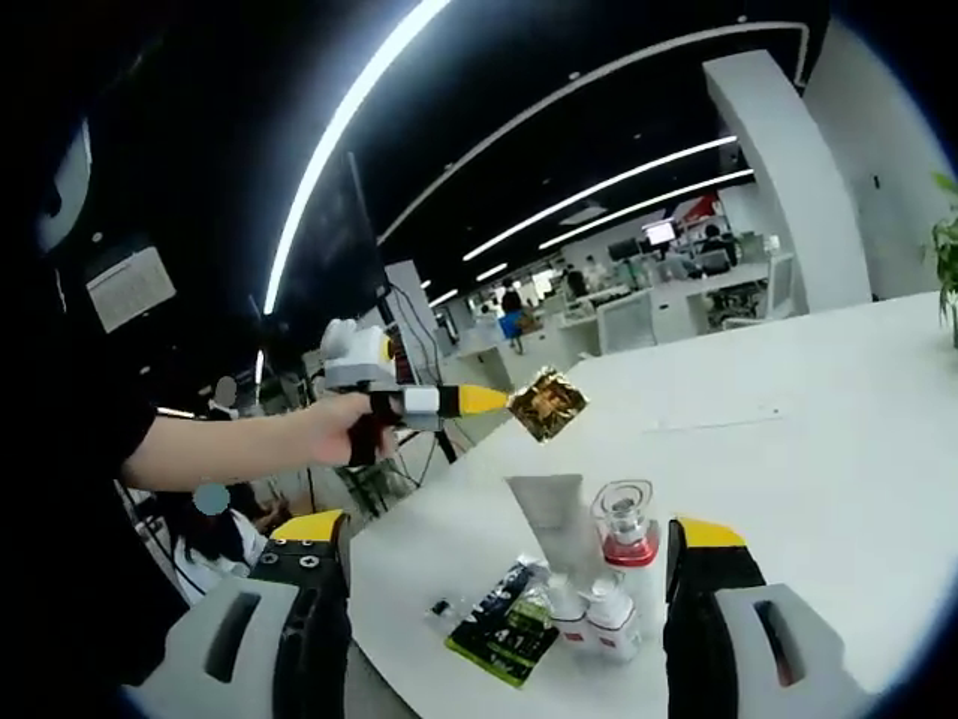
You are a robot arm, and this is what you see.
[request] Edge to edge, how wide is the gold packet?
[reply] 2.3 inches or so.
